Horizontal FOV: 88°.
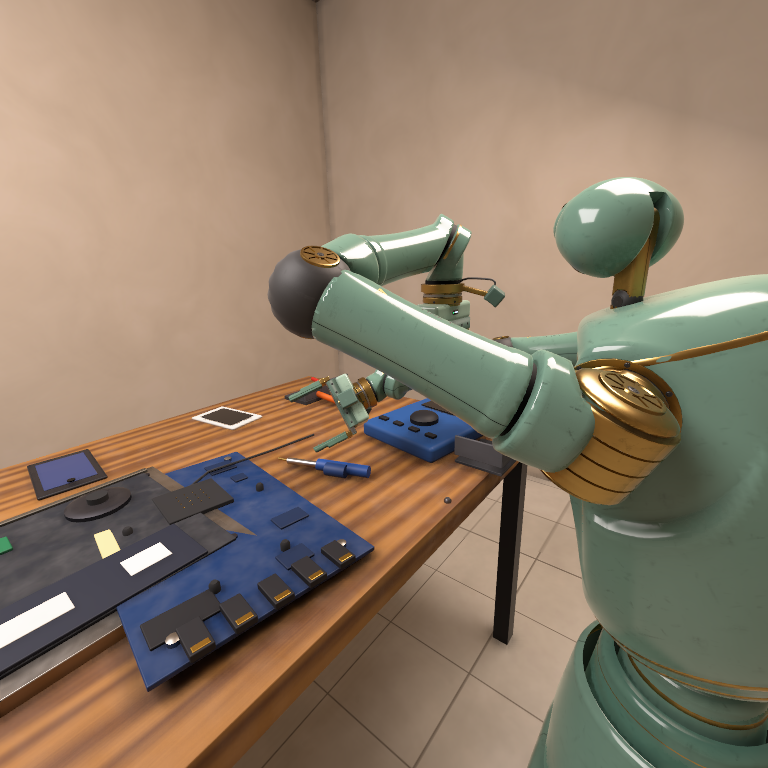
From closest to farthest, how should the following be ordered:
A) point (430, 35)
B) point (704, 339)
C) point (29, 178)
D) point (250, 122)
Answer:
point (704, 339) < point (29, 178) < point (430, 35) < point (250, 122)

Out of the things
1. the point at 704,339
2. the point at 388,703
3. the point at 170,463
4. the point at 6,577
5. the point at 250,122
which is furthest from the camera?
the point at 250,122

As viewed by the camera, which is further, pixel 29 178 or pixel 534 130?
pixel 534 130

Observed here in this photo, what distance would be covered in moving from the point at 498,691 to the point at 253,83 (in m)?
2.92

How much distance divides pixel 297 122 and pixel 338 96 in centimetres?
30.7

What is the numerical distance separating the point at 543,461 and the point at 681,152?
1841 mm

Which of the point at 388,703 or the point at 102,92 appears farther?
the point at 102,92

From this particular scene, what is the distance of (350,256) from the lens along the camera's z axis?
1.387 feet

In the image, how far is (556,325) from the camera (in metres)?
1.99

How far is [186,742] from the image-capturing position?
0.41 meters

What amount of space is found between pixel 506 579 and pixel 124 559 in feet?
3.39

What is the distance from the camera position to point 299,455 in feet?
3.37

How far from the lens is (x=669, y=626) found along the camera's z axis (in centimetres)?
43.9

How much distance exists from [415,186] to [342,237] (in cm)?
207.6

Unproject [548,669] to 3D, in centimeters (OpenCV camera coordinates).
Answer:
(49.8, 86.4, 120.0)

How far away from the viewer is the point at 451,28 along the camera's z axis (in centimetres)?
195.0

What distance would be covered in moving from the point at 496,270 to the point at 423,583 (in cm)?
155.4

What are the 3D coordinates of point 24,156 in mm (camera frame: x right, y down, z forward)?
(-1375, -870, 1516)

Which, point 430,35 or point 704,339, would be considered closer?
point 704,339

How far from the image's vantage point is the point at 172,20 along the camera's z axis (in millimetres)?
1824

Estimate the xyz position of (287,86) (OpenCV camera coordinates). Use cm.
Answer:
(-56.7, -174.9, 233.2)

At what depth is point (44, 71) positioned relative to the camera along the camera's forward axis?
1522mm

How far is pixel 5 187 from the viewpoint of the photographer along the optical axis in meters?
1.49
